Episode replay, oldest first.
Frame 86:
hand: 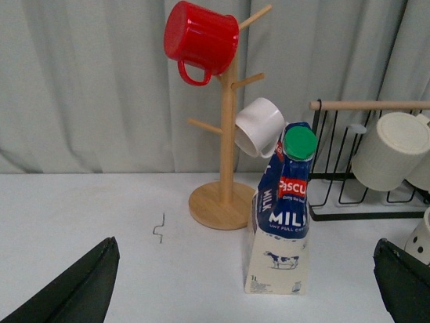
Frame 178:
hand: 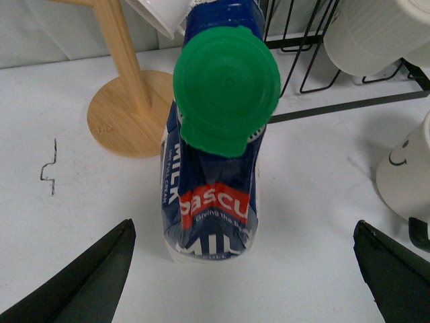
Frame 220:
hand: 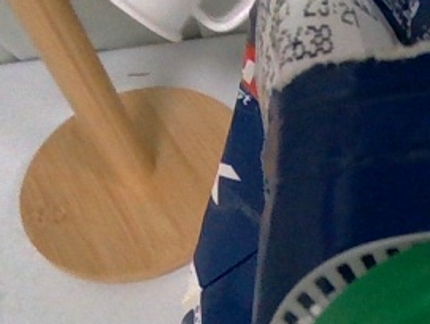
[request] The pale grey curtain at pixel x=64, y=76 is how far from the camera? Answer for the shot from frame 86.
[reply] 20.1 inches
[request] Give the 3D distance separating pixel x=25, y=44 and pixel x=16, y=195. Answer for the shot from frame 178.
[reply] 7.3 inches
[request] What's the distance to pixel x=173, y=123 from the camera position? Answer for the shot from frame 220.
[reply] 14.5 inches
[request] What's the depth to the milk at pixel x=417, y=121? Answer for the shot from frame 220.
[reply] 2.4 inches
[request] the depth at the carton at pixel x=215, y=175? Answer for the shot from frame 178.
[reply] 3.6 inches
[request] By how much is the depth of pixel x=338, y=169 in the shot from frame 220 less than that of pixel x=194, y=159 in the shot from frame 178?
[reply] 1.0 inches
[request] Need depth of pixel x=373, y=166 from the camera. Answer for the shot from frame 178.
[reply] 11.6 inches
